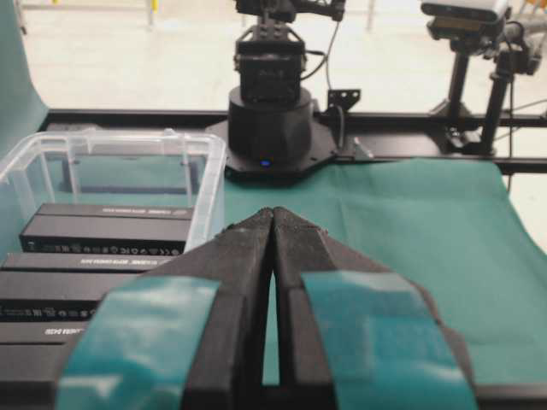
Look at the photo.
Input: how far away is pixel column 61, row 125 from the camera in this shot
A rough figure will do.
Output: 1067 mm
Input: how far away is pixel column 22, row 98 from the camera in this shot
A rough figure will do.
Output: 1021 mm
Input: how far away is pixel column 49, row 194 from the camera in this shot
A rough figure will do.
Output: 593 mm
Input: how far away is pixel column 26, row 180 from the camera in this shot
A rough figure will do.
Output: 539 mm
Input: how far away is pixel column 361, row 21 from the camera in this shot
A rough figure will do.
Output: 4588 mm
